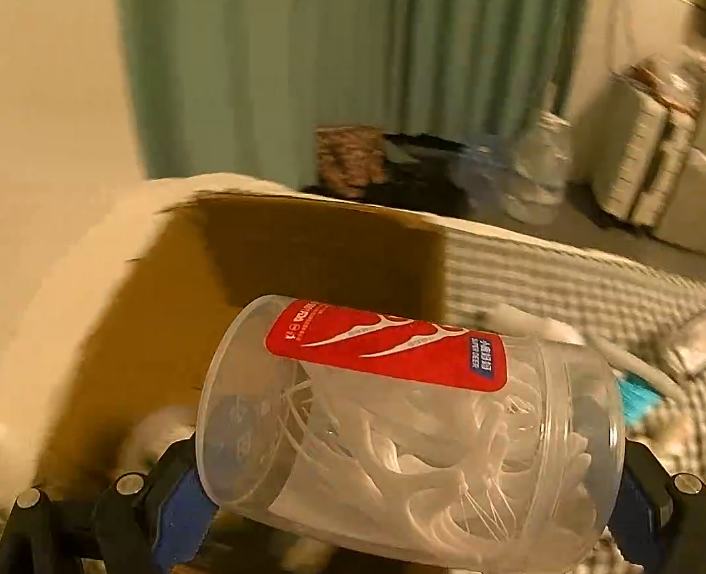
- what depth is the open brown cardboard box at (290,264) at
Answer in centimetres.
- About 35.9 centimetres.
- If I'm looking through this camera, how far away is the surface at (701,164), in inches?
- Maybe 42.7 inches.
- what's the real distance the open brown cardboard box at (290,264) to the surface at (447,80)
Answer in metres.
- Straight line: 1.704 metres.
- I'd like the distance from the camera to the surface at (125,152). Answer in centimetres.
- 50.0 centimetres from the camera.
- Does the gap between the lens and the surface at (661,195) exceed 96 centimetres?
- yep
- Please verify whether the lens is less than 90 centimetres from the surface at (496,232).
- yep
